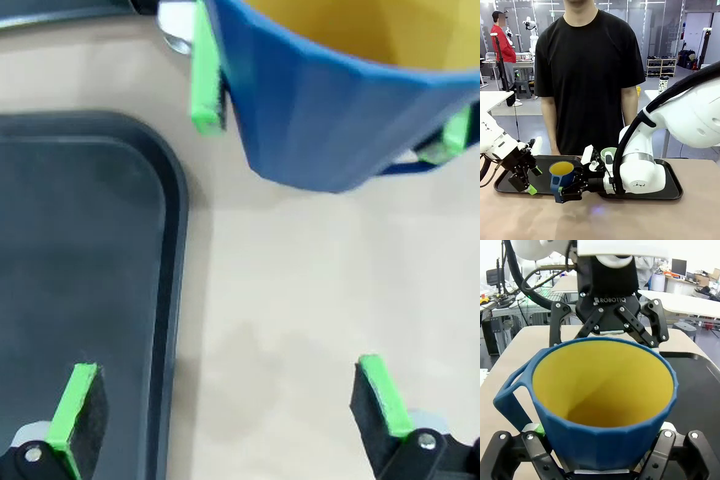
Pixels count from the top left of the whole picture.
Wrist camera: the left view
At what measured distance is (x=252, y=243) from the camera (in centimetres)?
24.1

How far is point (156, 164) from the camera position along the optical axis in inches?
9.67

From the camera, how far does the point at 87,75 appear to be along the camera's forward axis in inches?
10.35

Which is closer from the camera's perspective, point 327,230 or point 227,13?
point 227,13

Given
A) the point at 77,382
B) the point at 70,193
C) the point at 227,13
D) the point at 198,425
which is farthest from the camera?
the point at 70,193

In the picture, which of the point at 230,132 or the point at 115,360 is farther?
the point at 230,132

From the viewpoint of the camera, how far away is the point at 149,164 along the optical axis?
24.8 centimetres

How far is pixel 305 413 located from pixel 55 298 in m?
0.15

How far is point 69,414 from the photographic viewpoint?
0.363 ft

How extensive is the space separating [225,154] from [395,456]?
192 millimetres

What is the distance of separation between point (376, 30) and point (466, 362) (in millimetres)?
194

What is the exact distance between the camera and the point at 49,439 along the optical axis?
101 mm

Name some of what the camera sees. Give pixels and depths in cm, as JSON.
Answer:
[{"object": "mug", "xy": [378, 69], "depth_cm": 6.2}]

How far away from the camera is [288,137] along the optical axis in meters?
0.10

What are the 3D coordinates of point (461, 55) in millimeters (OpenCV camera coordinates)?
(58, -48, 100)

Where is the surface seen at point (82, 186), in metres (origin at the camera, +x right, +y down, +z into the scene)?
(-0.091, -0.031, 0.247)

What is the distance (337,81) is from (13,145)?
24.8 centimetres

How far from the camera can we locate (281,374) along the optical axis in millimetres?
230
